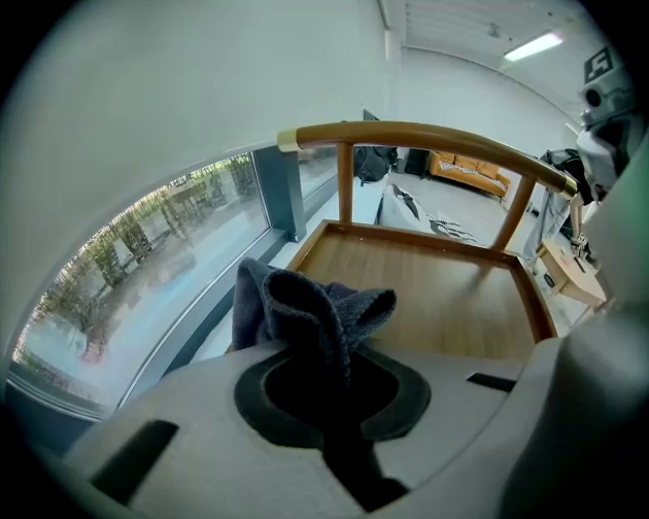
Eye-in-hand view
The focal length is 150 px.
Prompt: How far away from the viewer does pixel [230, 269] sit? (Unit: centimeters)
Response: Roughly 46.0 centimeters.

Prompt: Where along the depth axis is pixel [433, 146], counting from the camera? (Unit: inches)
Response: Somewhere near 4.6 inches.

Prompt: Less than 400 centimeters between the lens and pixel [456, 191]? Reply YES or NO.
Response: YES

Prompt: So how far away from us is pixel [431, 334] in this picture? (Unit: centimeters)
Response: Roughly 10.9 centimeters from the viewpoint.

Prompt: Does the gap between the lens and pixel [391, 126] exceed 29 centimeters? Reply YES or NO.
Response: NO

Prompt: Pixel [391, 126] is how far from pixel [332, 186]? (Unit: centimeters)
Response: 90.3 centimeters

